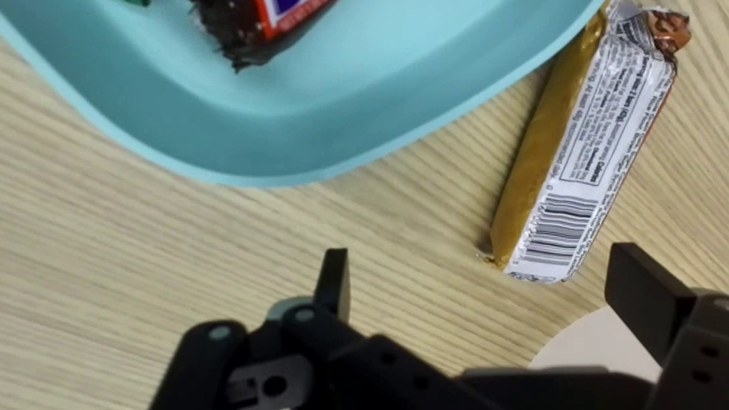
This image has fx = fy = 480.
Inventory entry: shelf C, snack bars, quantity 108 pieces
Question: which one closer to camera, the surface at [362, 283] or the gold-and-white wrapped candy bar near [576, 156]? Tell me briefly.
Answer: It's the gold-and-white wrapped candy bar near [576, 156].

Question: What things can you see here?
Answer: I can see a turquoise dish with a dark-wrapped item in it, a gold-and-white wrapped bar, part of a pale rounded object, a black gripper and a wood-grain surface.

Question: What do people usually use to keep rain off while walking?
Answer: An umbrella

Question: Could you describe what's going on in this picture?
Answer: A black gripper is held open over a light surface with a wood-grain look. A wrapped bar in gold and white packaging lies on the surface beside a turquoise dish, which has a dark-wrapped item inside. Part of a pale, rounded object shows near the gripper at the bottom right.

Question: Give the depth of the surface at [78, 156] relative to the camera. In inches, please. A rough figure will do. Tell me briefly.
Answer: Depth: 7 inches.

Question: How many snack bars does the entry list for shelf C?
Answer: The entry lists 108 pieces.

